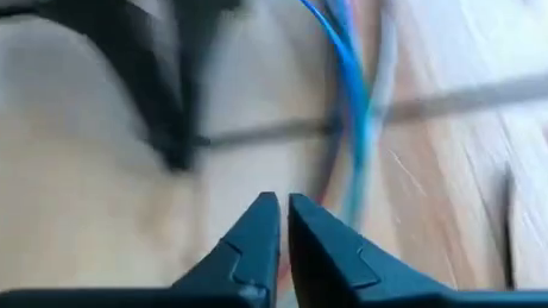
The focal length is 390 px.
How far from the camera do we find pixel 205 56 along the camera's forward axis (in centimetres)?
14.2

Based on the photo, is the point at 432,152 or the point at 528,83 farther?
the point at 528,83

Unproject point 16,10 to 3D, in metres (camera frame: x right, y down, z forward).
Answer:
(-0.117, -0.065, 0.165)

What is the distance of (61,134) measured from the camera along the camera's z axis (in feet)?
0.547

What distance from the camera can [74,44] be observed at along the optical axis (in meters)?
0.184

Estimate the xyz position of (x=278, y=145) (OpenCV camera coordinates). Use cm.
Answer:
(0.2, -0.4, 17.8)

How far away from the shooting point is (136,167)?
16.6cm

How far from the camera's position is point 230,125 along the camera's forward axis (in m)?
0.179

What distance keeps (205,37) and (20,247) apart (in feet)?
0.363

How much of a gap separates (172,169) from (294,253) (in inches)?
3.21

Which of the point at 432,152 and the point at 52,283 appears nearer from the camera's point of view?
the point at 52,283

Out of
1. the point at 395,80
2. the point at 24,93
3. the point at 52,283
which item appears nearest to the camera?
the point at 52,283

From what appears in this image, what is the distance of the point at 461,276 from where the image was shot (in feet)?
0.549

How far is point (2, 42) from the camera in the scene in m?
0.180

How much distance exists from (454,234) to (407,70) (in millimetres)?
84

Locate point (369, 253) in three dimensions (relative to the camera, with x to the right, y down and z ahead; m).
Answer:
(0.017, 0.018, 0.071)

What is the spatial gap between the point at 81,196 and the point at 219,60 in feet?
0.298

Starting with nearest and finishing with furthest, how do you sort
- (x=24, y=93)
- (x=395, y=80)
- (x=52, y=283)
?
(x=52, y=283)
(x=24, y=93)
(x=395, y=80)

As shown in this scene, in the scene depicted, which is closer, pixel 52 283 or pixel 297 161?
pixel 52 283

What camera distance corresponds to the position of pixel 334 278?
68 mm

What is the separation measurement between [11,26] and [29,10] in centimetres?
2.6

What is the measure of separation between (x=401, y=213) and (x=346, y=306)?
120 mm

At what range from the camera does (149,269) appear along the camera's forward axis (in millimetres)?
151
